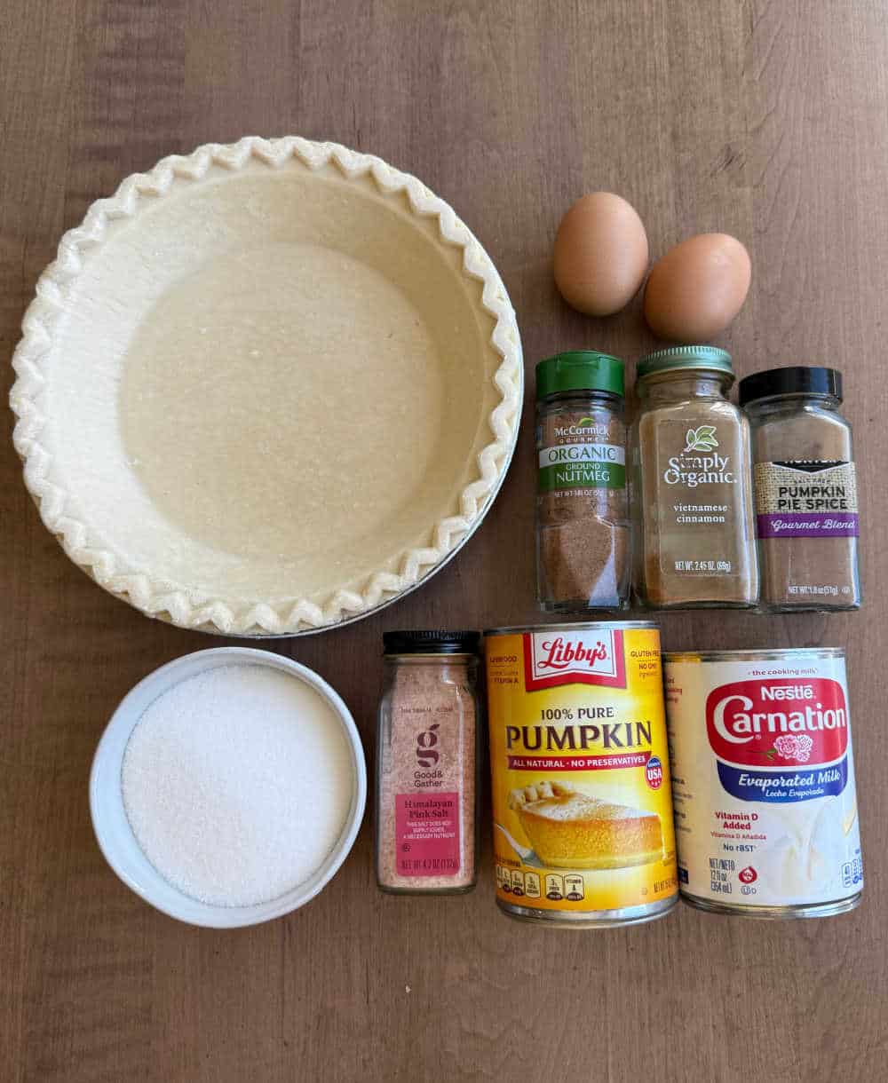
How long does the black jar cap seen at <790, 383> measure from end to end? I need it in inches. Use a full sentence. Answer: The longest visible dimension of the black jar cap seen at <790, 383> is 1.7 inches.
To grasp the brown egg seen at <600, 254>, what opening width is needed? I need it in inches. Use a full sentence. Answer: The brown egg seen at <600, 254> measures 1.6 inches across.
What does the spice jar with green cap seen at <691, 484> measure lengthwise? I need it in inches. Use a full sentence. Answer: The length of the spice jar with green cap seen at <691, 484> is about 4.3 inches.
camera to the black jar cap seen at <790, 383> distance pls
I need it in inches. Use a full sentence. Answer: Looking through the camera, the black jar cap seen at <790, 383> is about 16.0 inches away.
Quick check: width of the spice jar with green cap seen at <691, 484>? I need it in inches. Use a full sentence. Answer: The span of the spice jar with green cap seen at <691, 484> from edge to edge is 2.0 inches.
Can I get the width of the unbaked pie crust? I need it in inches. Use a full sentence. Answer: The real-world width of the unbaked pie crust is close to 8.7 inches.
